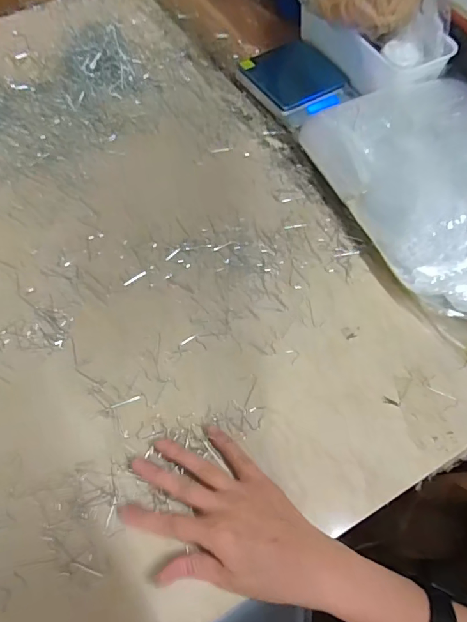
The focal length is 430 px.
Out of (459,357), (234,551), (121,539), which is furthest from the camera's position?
(459,357)

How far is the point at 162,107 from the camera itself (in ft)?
1.906

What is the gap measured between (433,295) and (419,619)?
281 mm

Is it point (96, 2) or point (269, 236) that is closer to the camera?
point (269, 236)

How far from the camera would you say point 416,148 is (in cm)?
49.0

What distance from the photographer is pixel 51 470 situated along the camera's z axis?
33.0 centimetres

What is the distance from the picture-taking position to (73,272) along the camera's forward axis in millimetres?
443

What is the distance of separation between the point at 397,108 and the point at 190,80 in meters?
0.258

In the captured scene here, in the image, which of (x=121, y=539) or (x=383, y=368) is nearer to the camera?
(x=121, y=539)

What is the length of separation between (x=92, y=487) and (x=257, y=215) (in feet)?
1.077

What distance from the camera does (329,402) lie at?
1.260 ft

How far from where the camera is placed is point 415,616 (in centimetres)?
27.0

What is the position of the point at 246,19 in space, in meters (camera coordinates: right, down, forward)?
(0.013, -0.376, 0.680)

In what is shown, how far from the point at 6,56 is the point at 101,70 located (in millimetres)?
145

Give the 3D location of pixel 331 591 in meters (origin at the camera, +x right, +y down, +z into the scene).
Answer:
(0.068, 0.195, 0.265)

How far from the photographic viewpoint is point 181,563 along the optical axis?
283mm

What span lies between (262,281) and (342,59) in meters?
0.322

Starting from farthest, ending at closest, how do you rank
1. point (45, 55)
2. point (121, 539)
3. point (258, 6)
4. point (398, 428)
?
point (258, 6) > point (45, 55) > point (398, 428) > point (121, 539)

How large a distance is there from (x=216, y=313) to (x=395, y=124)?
27.6cm

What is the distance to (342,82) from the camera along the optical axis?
59.6 cm

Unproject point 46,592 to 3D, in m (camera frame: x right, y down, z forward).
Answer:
(-0.140, 0.211, 0.277)

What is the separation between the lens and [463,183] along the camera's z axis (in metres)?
0.459

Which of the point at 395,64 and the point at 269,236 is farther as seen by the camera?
the point at 395,64
